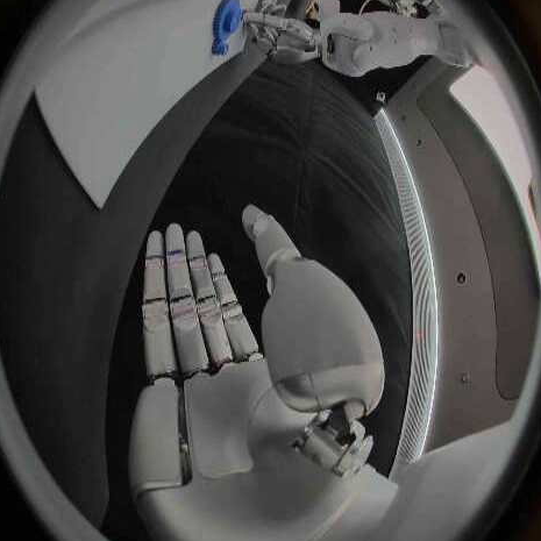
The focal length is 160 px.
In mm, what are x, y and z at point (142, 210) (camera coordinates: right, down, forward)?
(-179, -68, 169)

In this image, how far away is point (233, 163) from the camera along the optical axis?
645 mm

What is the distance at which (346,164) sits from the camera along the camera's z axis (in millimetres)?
1087

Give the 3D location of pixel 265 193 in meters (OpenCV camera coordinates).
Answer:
(-0.020, -0.288, 0.700)

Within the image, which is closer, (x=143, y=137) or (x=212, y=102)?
(x=143, y=137)

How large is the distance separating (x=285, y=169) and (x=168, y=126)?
0.735 meters

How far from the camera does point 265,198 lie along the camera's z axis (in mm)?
696

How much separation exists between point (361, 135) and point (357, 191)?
0.992 meters

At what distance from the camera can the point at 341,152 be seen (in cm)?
110.3

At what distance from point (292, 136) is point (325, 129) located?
1.527 feet

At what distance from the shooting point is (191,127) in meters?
0.211

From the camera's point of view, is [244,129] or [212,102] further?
[244,129]

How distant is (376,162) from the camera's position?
1463 millimetres

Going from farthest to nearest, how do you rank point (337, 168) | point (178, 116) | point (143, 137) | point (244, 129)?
point (337, 168)
point (244, 129)
point (178, 116)
point (143, 137)

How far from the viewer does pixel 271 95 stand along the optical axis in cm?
90.0

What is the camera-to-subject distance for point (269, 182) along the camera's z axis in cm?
72.1

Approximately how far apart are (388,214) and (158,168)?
1.753 meters

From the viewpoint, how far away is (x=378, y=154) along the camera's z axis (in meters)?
1.594

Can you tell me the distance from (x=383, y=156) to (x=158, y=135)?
2.612m

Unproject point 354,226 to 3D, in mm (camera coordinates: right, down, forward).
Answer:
(561, -234, 950)

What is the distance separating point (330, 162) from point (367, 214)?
425 mm

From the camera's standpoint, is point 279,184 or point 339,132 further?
point 339,132

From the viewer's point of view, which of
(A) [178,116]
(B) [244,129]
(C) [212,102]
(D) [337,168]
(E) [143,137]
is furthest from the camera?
(D) [337,168]
